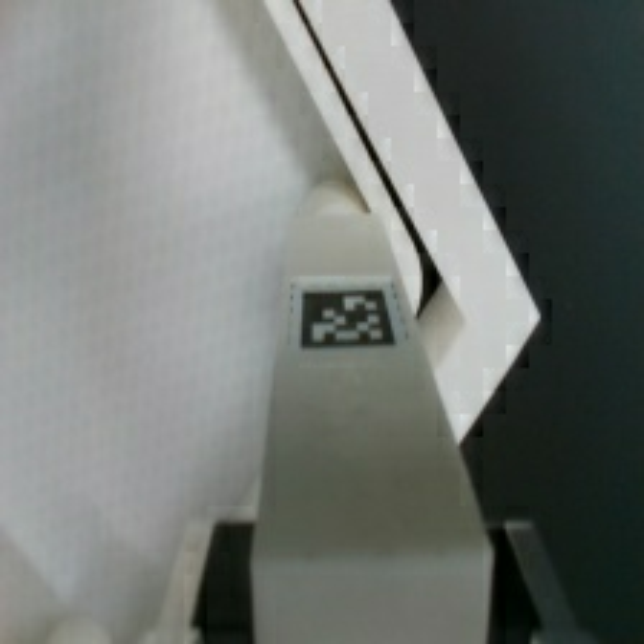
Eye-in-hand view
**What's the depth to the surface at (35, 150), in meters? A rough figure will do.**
0.17m

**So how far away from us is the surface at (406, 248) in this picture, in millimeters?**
161mm

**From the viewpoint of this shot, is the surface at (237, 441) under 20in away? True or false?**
True

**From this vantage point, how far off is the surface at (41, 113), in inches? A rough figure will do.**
7in

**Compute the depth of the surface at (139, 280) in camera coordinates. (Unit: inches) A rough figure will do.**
7in

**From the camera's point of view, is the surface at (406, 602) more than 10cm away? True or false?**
False

